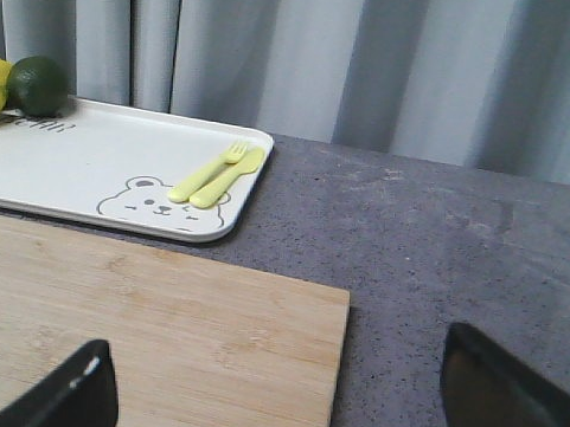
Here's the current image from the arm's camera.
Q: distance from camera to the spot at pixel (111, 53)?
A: Its depth is about 748 millimeters.
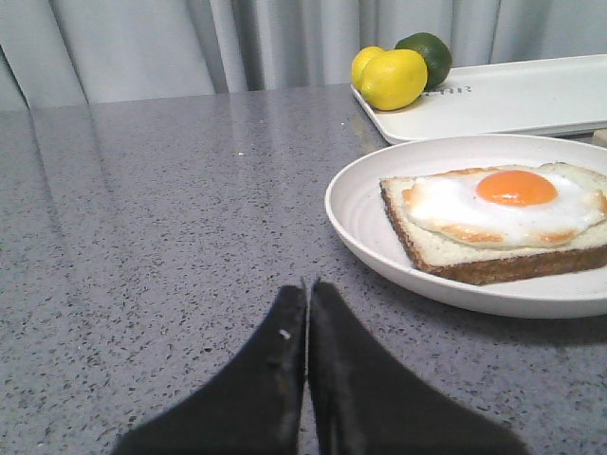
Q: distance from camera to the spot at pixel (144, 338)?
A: Its depth is about 221 millimeters.
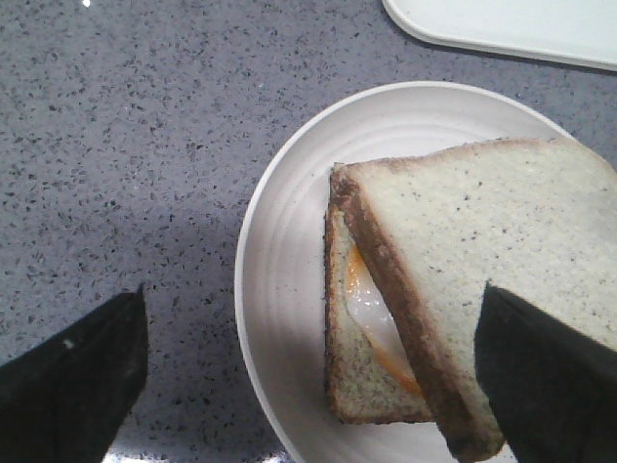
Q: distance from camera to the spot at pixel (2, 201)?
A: Its depth is about 202 millimeters.
